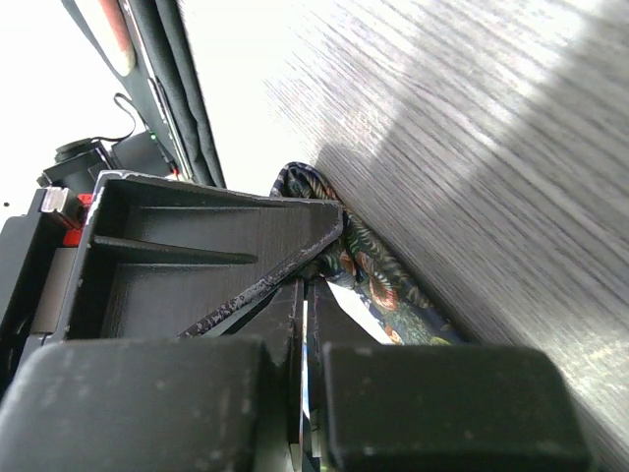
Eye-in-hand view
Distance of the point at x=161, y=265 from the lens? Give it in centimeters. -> About 12.6 cm.
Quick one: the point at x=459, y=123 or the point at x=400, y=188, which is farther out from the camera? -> The point at x=400, y=188.
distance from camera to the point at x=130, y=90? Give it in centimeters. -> About 45.2 cm.
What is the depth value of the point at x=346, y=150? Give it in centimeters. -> About 12.5 cm.
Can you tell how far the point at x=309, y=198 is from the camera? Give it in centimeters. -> About 15.2 cm.
